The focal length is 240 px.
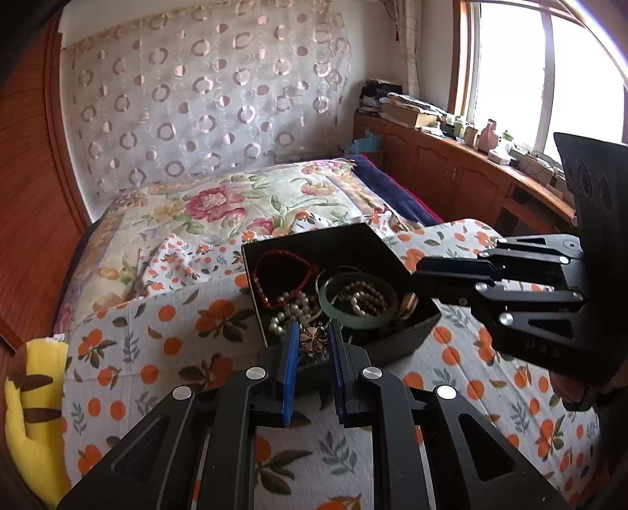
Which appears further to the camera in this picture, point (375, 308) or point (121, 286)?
point (121, 286)

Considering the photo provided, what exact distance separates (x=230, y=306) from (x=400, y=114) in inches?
71.31

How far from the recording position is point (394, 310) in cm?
19.1

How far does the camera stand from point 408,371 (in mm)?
181

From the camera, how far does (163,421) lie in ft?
0.169

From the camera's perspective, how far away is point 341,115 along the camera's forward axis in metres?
1.799

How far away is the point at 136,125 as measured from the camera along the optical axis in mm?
1191

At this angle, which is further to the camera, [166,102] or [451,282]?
[166,102]

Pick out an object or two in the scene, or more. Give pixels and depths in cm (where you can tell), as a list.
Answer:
- red cord bracelet (285,275)
- bed (220,204): 92.0 cm
- black open jewelry box (408,334): 15.0 cm
- cluttered wooden counter (451,157): 117.5 cm
- yellow plush toy (35,412)
- green jade bangle (357,300)

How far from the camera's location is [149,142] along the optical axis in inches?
52.28

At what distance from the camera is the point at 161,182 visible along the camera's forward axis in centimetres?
157.3

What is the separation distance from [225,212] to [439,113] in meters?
1.607

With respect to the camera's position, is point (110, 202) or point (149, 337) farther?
point (110, 202)

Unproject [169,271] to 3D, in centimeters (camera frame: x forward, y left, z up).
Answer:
(59.3, 40.5, -1.2)

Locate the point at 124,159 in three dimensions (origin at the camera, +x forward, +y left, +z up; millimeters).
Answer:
(1294, 1462, 834)

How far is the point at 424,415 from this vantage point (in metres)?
0.062

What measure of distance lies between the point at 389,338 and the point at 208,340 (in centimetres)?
15.6

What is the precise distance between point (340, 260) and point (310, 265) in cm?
3.2
